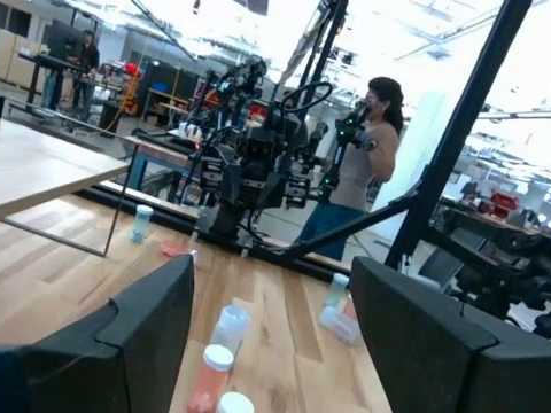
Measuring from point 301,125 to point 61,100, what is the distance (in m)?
4.619

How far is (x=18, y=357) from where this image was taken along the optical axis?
3.3 centimetres

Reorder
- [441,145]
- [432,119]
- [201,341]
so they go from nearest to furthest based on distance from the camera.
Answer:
[201,341] < [441,145] < [432,119]

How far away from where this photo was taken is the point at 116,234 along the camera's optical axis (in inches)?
24.66

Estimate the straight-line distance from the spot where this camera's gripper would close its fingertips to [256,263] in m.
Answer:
0.640

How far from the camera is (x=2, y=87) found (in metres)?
4.356

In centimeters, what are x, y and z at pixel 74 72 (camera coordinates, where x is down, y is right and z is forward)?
(-158.8, -239.1, 421.8)

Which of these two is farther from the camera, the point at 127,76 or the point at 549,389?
the point at 127,76

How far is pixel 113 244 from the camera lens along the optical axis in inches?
22.91

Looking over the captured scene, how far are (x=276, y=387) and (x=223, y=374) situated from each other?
4.33 inches

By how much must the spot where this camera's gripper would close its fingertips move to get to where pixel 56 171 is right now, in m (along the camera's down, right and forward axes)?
(-0.056, -0.226, 0.253)

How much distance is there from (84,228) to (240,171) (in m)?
0.283

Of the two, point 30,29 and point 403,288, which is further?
point 30,29

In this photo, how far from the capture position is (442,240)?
906 millimetres

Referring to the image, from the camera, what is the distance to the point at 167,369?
78 mm

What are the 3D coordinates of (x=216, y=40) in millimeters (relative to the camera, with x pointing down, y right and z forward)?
(-1953, -703, 4340)

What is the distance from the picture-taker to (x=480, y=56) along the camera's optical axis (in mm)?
703

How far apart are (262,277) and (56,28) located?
4.803 m

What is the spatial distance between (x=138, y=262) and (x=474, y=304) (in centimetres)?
72.6

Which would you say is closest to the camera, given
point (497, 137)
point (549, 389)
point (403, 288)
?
point (549, 389)

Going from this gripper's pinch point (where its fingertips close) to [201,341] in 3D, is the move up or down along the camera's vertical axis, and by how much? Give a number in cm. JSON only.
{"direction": "down", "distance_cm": 13.9}

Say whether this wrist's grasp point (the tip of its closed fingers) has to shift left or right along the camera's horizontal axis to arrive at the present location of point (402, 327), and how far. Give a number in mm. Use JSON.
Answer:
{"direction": "right", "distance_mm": 26}

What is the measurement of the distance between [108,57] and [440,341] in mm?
5033

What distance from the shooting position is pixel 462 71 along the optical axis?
425.9cm

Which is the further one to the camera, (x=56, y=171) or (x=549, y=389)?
(x=56, y=171)

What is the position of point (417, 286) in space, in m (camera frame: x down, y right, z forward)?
(0.018, 0.032, 0.087)

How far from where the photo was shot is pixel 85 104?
432.4 cm
